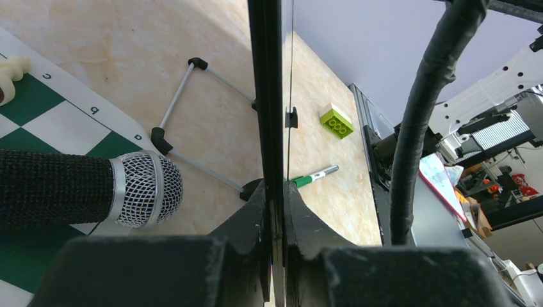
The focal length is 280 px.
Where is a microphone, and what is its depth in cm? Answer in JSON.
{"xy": [61, 188], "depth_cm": 13.8}
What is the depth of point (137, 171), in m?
0.163
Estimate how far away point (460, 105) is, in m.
0.496
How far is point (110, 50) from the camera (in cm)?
25.8
